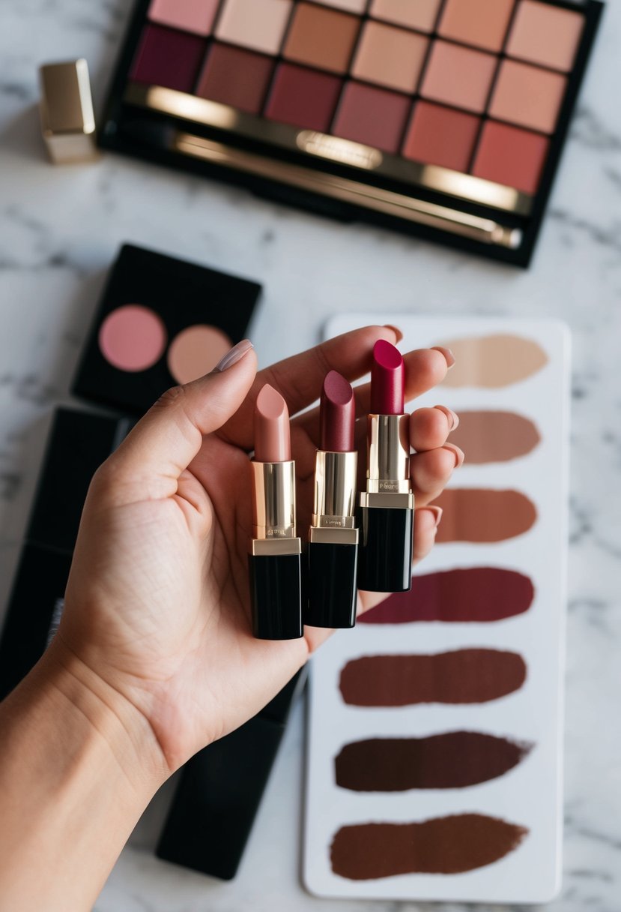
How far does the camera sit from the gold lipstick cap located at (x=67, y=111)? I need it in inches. Approximately 18.1 in.
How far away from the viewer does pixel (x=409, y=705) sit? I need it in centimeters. Approximately 46.0 cm.
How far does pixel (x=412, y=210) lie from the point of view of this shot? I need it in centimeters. Approximately 47.0 cm.
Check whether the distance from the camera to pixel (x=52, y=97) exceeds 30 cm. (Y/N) Y.
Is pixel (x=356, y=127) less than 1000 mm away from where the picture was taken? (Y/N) Y.
